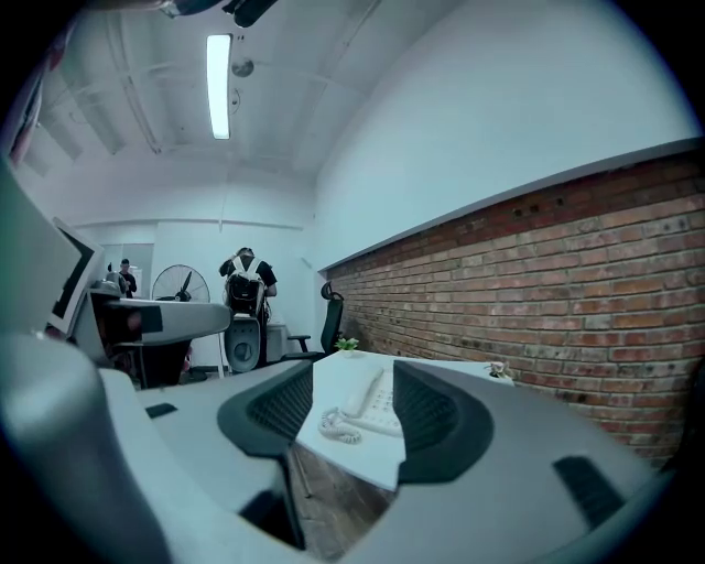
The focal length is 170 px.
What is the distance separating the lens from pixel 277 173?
92.65 inches

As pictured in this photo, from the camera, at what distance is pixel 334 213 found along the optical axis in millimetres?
1881

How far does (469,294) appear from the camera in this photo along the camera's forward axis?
71.5cm

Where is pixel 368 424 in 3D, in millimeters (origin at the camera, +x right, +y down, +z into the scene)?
(37, 328, 308)

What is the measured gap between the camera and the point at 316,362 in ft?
2.351

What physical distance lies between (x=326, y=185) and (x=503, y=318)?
7.988ft

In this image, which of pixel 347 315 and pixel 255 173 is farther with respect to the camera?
pixel 255 173

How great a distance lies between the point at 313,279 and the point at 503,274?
7.513ft

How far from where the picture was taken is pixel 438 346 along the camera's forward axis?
850 millimetres

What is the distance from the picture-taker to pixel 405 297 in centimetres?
109.7

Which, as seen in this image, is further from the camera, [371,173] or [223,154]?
[223,154]

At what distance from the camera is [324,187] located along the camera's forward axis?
2.246 metres

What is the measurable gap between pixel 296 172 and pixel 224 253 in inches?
69.84

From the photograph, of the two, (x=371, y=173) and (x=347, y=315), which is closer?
(x=371, y=173)

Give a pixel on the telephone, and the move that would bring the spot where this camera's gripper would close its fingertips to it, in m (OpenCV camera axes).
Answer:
(370, 403), offset (0.054, 0.260, 0.259)

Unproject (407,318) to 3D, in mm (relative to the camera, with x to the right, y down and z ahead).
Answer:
(372, 261, 1081)

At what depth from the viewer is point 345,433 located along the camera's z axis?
11.32 inches

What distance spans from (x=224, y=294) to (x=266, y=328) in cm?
49.5
